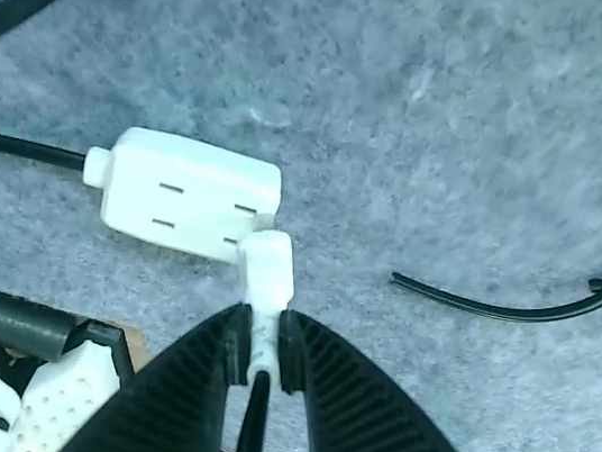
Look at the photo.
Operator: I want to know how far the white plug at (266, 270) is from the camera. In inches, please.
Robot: 5.5
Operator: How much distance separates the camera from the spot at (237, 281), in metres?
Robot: 0.186
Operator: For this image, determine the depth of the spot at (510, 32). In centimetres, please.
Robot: 14.5
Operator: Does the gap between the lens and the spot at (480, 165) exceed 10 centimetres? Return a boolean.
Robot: true
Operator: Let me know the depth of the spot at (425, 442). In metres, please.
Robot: 0.086
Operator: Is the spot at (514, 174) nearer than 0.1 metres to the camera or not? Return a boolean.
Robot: false
